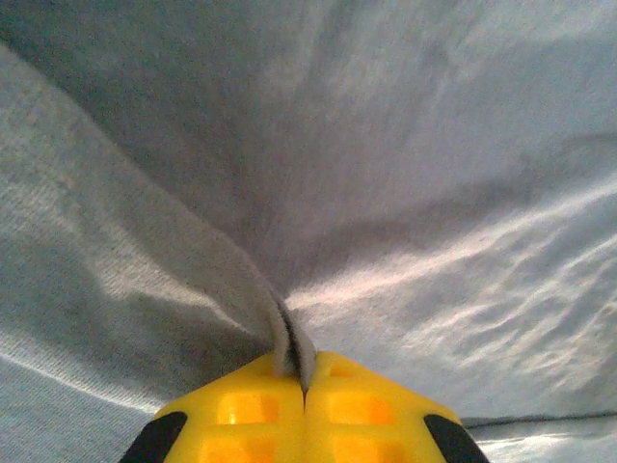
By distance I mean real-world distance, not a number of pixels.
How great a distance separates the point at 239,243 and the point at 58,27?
64 millimetres

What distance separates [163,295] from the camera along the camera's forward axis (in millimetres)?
103

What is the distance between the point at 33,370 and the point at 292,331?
0.073 meters

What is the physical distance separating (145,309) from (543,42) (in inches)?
5.68

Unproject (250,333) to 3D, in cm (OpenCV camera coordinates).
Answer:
(-1.6, 3.0, 11.6)

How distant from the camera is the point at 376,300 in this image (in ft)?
0.462

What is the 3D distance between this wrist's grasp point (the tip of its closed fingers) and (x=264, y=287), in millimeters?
26

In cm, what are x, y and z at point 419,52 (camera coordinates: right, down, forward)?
(3.3, -5.1, 10.5)

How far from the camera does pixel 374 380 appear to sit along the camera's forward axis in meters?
0.076

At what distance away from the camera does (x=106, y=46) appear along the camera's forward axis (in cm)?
7.9

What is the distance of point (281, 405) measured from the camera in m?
0.068

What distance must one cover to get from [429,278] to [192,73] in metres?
0.109

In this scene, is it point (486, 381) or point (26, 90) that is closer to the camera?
point (26, 90)

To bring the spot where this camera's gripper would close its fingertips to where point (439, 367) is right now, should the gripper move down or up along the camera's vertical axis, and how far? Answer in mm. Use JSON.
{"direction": "down", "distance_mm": 28}

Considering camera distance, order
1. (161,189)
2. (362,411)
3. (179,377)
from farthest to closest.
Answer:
(179,377) → (161,189) → (362,411)

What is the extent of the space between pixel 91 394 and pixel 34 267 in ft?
0.140

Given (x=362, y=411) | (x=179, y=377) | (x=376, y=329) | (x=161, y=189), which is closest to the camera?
(x=362, y=411)

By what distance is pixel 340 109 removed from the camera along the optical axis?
0.104m

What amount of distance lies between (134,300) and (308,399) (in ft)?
0.190

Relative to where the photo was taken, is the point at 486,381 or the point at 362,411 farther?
the point at 486,381

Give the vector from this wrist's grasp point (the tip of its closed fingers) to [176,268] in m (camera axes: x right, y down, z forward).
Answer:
(-0.034, -0.025, 0.007)

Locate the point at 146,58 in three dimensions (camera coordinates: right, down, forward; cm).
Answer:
(-3.4, -3.9, 8.2)

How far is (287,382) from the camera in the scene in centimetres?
7.5

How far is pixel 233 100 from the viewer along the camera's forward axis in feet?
0.304

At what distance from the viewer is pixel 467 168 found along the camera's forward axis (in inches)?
5.07

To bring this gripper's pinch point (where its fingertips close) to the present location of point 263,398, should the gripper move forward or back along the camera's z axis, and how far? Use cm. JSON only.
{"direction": "back", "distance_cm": 2.2}

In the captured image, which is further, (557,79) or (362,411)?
(557,79)
